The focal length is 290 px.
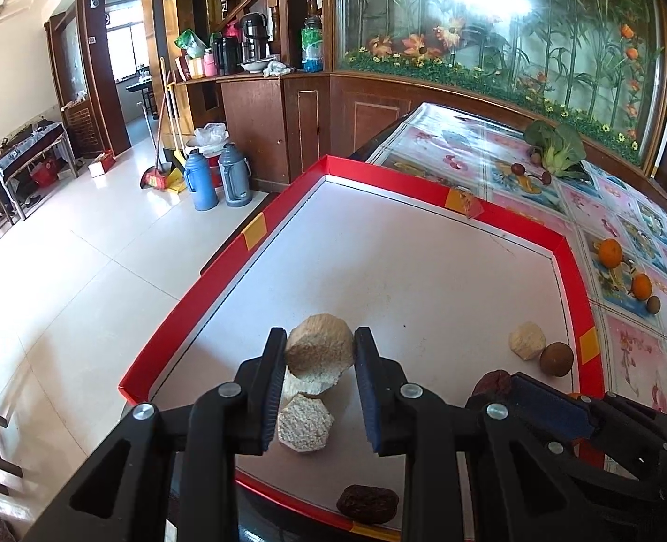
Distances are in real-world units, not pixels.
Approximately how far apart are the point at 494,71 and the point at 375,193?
1304 millimetres

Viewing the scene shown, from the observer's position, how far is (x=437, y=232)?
0.790ft

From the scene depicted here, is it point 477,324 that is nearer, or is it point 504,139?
point 477,324

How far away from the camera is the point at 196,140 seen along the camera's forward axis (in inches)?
61.81

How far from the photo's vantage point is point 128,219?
154.5 centimetres

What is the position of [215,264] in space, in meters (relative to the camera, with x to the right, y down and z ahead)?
(-0.071, -0.003, 0.162)

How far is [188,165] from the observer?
1385mm

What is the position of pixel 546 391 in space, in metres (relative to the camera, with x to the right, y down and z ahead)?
(0.103, 0.058, 0.101)

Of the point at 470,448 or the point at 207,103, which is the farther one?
the point at 207,103

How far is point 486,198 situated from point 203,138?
1.77 meters

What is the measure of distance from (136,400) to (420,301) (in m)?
0.18

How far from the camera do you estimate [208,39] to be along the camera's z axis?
1320 millimetres

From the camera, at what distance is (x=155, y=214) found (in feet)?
5.18

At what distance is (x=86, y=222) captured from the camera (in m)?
1.54

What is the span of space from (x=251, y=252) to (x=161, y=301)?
3.773ft

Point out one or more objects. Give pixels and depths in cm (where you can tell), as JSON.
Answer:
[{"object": "small brown fruit", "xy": [653, 305]}, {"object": "tan grainy cake", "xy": [316, 356], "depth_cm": 10.4}, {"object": "red-rimmed tray", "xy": [391, 180], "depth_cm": 26.4}]

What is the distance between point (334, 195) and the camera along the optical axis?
0.867 ft

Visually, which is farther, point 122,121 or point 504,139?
point 122,121
